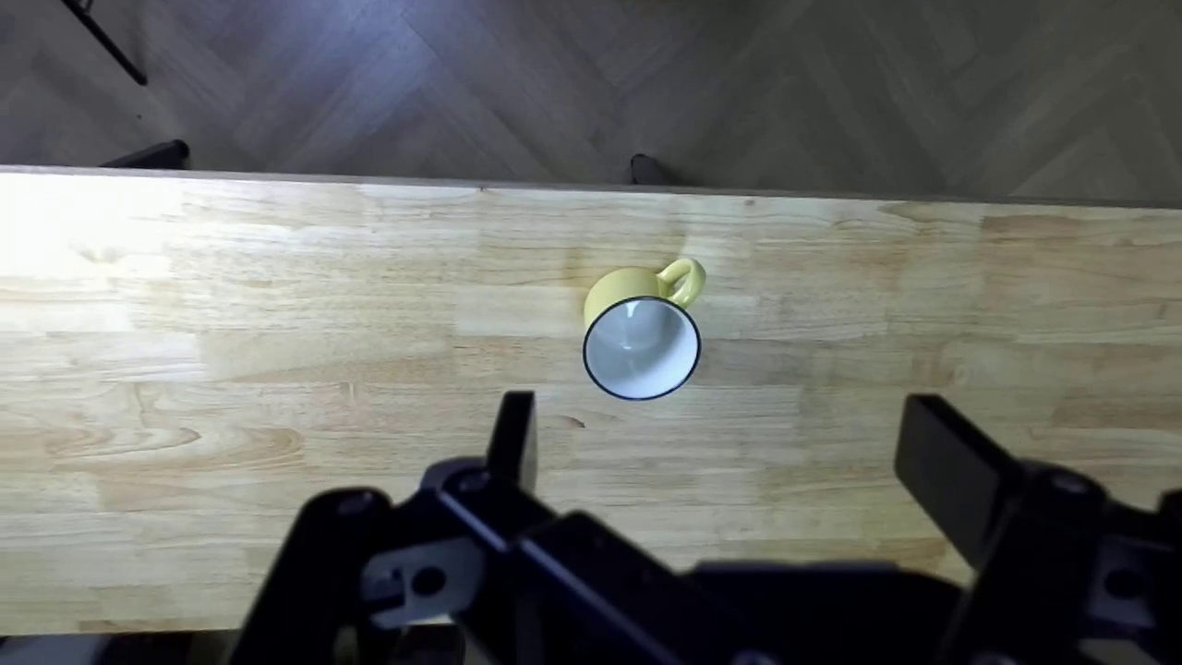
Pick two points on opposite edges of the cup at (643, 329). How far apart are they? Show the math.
Actual span ≈ 11.3 cm
Edge pixels: (641, 399), (645, 269)
Span in the image = √((645 − 641)² + (399 − 269)²) = 130 px
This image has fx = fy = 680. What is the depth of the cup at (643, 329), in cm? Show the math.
Depth = focal length × actual span ÷ span in the image = 680 × 11.3 ÷ 130 = 59.1 cm
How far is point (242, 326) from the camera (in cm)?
60.7
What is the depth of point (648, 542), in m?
0.754
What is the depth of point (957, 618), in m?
0.080
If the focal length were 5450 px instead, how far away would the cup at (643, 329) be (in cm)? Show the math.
Depth = focal length × actual span ÷ span in the image = 5450 × 11.3 ÷ 130 = 473.7 cm
